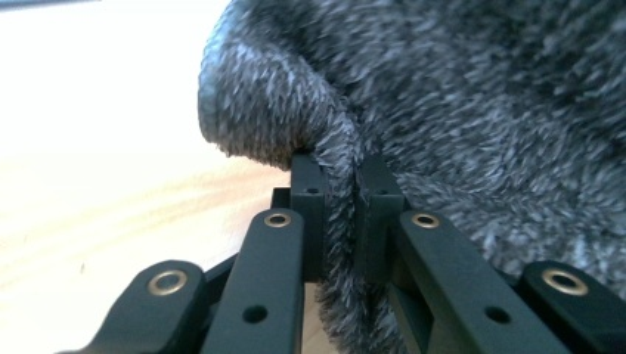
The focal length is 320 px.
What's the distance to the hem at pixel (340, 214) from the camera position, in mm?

roughly 97 mm

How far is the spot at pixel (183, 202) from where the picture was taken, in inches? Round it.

roughly 8 in

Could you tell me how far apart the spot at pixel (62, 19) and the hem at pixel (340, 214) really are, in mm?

roughly 359 mm

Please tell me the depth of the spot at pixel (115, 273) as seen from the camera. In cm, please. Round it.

roughly 17 cm

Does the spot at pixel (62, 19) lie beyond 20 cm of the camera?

yep

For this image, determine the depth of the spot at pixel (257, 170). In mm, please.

roughly 226 mm

